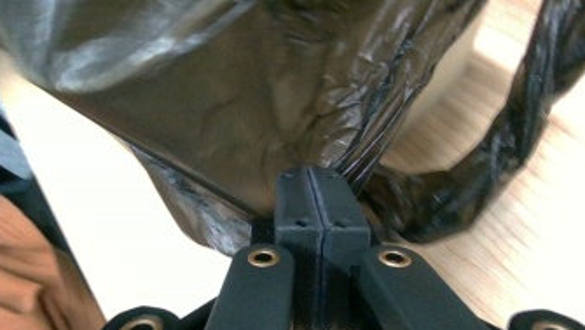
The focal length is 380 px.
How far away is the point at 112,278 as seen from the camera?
0.21 m

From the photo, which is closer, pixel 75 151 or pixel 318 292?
pixel 318 292

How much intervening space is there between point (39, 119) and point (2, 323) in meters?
0.15

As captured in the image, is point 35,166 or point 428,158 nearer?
point 428,158

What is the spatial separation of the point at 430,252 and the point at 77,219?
21.2cm

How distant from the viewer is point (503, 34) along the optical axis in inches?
8.14

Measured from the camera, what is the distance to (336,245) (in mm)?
79

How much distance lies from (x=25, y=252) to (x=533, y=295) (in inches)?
13.40

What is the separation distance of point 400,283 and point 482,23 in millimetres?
193

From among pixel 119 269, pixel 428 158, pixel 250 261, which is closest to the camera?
pixel 250 261

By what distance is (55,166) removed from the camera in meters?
0.26

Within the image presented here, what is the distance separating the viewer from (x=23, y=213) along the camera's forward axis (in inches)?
11.85

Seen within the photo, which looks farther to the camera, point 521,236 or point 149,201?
point 149,201

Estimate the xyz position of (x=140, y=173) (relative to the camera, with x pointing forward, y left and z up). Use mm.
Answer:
(237, 97, -6)

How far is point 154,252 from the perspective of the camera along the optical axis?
0.21m

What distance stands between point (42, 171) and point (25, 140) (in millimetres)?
39

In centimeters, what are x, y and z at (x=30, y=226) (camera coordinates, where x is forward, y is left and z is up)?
(29.0, 21.1, -4.9)

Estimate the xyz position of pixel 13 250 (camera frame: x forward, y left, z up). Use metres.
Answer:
(0.295, 0.231, -0.071)

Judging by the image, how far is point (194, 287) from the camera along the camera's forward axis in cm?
20.0

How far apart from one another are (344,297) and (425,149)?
132 mm

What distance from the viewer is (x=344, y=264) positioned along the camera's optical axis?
0.262 ft

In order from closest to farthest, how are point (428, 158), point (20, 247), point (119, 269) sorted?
1. point (428, 158)
2. point (119, 269)
3. point (20, 247)

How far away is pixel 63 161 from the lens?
0.848 feet
